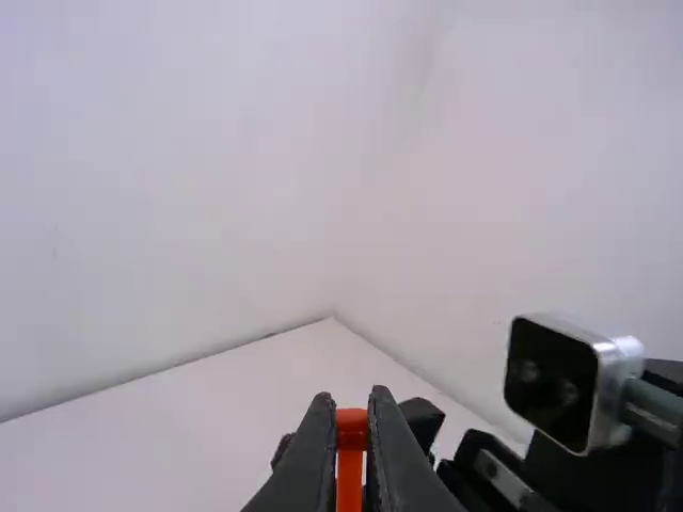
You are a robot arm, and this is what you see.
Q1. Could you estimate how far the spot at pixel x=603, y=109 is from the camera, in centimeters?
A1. 75.9 centimeters.

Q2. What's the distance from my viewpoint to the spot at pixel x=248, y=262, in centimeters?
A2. 73.3 centimeters.

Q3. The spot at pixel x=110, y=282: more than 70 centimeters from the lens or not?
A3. No.

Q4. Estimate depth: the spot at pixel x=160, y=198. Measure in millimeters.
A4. 531 millimeters.

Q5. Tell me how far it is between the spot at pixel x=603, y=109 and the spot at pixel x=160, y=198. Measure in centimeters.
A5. 77.1 centimeters.

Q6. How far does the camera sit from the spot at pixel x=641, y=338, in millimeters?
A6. 763 millimeters.

